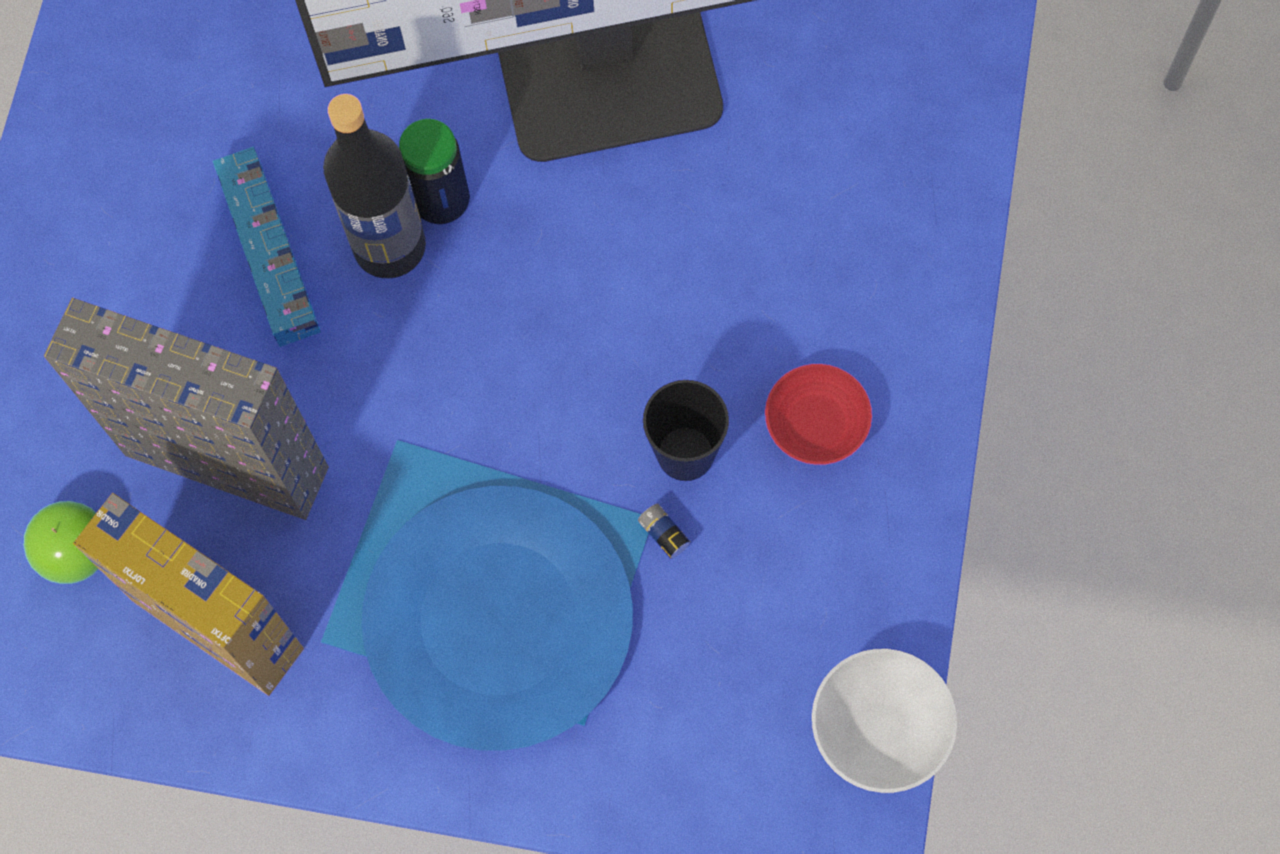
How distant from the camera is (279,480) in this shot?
1.95 m

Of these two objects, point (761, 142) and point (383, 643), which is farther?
point (761, 142)

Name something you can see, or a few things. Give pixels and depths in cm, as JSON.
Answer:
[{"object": "box", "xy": [190, 593], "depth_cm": 182.7}]

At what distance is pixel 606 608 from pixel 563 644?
54 millimetres

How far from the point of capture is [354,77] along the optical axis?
2101 millimetres

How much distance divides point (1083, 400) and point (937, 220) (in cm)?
91.4

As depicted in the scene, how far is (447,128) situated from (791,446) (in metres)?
0.46

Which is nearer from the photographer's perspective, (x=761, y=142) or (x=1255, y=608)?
(x=761, y=142)

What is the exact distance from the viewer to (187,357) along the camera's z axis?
182.0 cm

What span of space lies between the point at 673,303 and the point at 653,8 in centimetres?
29.6

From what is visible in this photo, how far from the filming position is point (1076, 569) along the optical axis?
2914mm

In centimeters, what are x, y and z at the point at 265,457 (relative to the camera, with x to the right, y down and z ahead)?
(-33.6, 2.7, 187.9)

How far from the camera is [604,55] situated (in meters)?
2.19

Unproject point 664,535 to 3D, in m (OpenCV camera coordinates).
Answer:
(0.024, 0.105, 2.027)

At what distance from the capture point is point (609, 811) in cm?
197.0

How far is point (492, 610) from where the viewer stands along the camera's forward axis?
202.8cm

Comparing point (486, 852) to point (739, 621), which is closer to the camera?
point (739, 621)

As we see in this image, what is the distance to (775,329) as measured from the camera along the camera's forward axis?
83.59 inches
